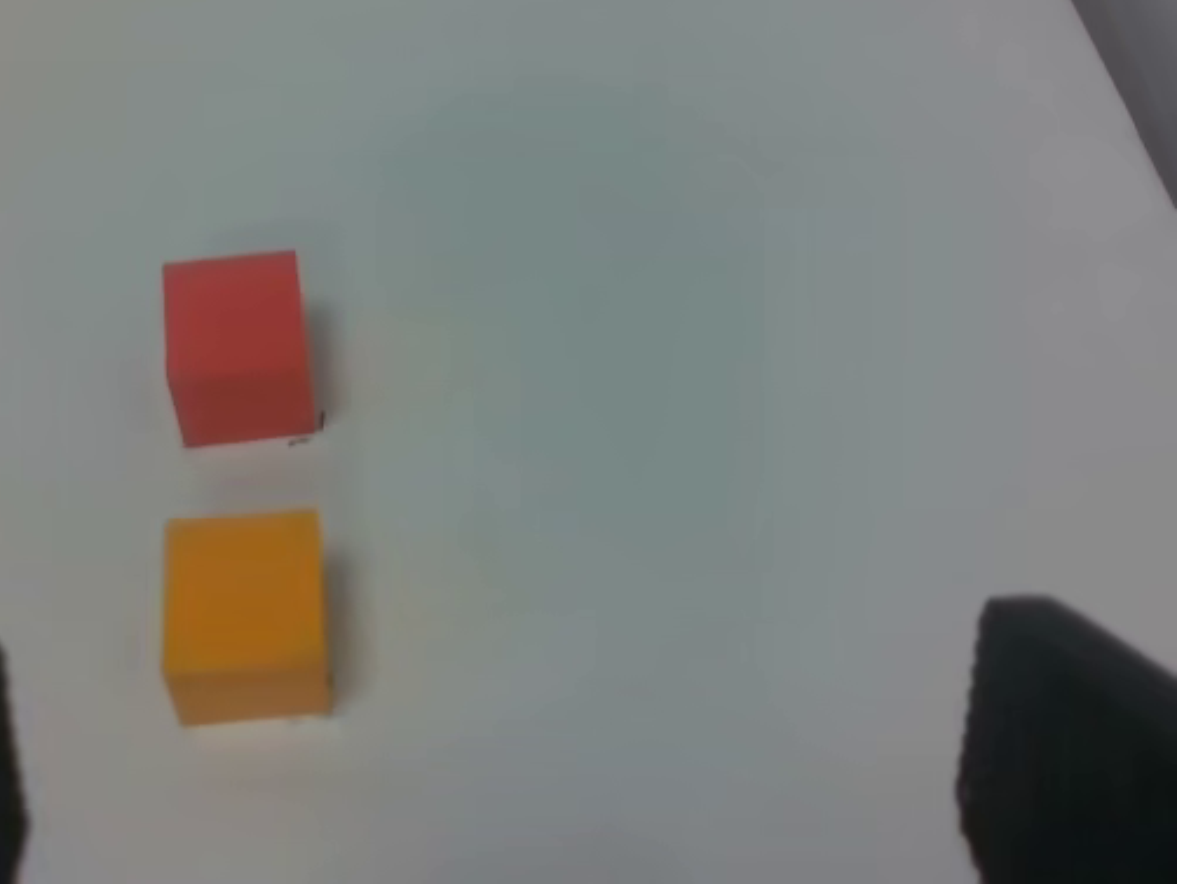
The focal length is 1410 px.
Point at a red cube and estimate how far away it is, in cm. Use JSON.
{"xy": [235, 327], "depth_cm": 39.9}
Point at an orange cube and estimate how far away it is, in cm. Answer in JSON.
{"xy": [247, 631], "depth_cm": 34.9}
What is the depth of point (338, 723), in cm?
37.6
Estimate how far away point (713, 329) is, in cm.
44.8
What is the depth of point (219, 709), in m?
0.367
